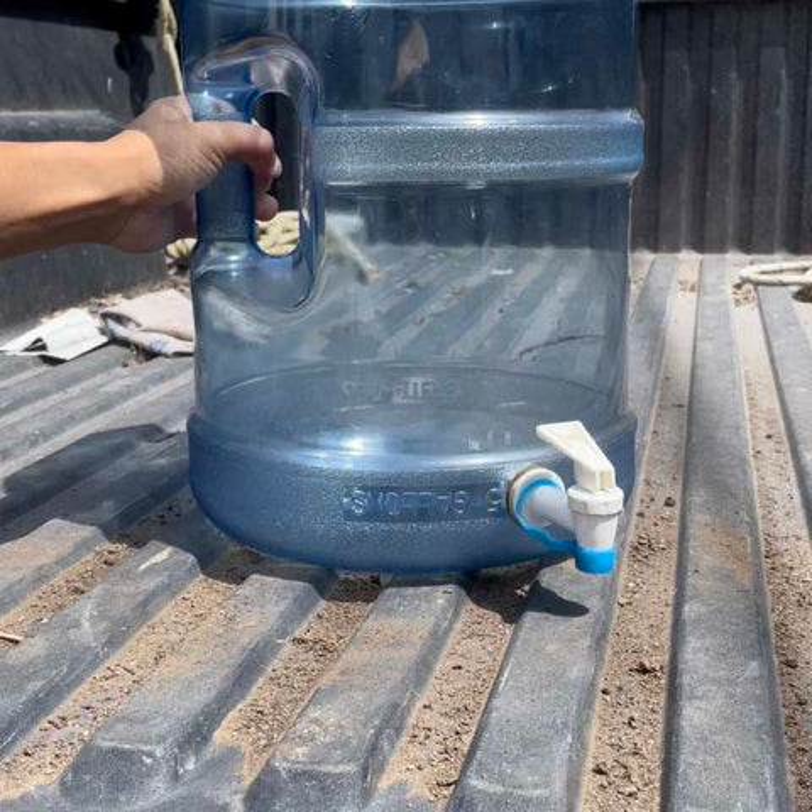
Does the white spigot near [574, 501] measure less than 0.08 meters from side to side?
Yes.
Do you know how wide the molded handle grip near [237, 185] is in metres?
0.073 meters.
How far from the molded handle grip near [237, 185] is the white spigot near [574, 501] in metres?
0.317 meters.
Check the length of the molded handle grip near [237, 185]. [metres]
0.164 meters.
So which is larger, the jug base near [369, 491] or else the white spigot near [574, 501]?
The jug base.
